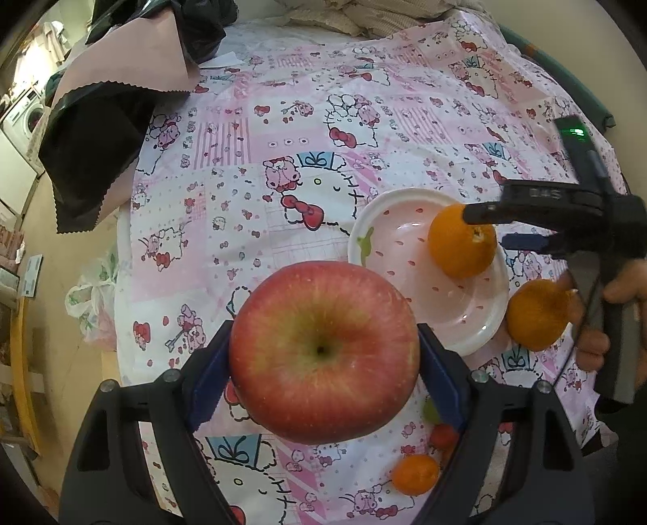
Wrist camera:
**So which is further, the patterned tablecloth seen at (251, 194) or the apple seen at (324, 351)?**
patterned tablecloth

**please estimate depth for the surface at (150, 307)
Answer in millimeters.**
221

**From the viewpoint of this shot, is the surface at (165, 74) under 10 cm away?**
No

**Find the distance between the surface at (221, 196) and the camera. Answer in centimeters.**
27.5

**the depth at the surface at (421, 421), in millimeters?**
195

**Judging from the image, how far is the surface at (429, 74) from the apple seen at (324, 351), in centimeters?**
68.3

